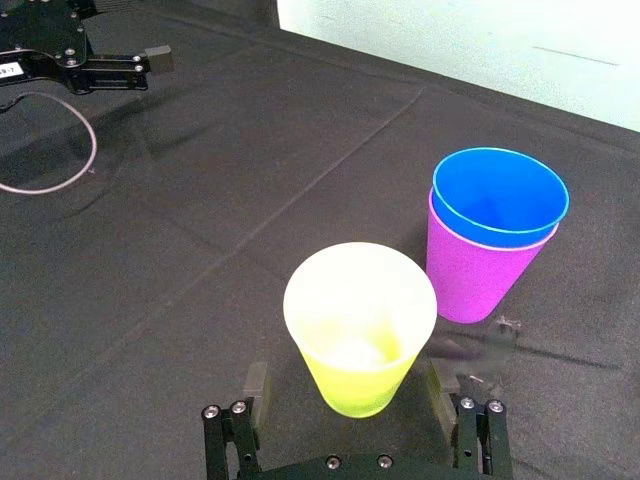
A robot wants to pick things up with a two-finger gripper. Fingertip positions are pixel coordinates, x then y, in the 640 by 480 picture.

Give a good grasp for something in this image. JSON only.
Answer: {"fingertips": [[269, 329], [450, 339]]}

